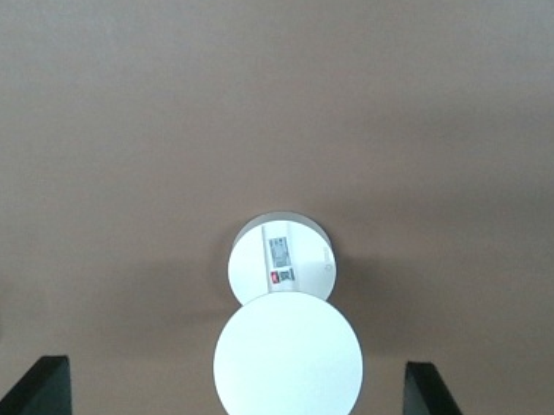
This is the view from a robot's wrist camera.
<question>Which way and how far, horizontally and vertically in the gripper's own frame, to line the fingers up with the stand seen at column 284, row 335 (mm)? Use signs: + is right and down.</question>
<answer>[18, 85]</answer>
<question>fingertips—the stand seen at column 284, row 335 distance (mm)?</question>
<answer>291</answer>
